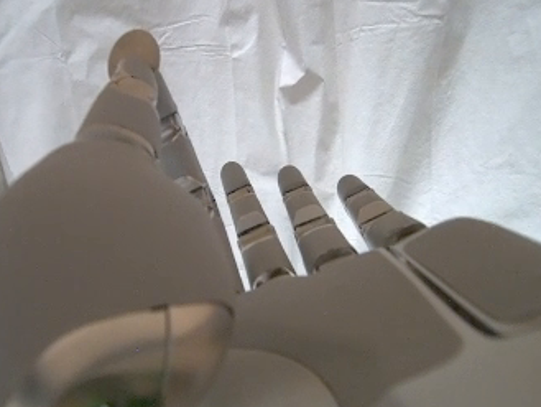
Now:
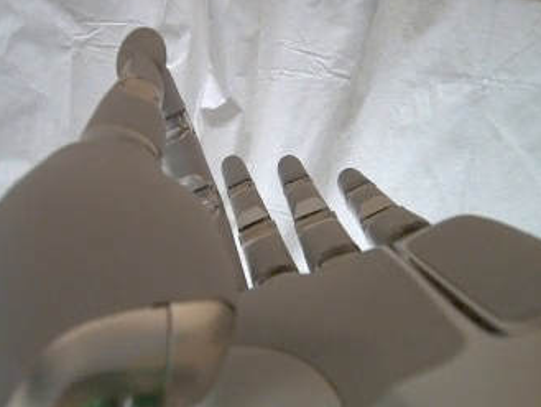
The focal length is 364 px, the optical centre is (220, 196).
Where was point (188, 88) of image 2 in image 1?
[261, 69]
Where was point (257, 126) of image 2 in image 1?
[341, 92]
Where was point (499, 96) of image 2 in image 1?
out of view
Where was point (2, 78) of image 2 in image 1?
[89, 100]
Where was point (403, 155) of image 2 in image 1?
[518, 89]
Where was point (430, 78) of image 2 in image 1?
out of view
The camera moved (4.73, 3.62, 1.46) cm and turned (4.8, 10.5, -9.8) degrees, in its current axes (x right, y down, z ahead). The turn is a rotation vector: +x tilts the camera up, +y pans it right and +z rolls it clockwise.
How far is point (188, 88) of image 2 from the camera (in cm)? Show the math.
In image 1: (261, 69)
Lens distortion: small, but non-square pixels can throw off triangulation
Depth ≈ 73.4 cm
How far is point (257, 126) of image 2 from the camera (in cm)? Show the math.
In image 1: (341, 92)
Lens distortion: small, but non-square pixels can throw off triangulation
Depth ≈ 72.1 cm
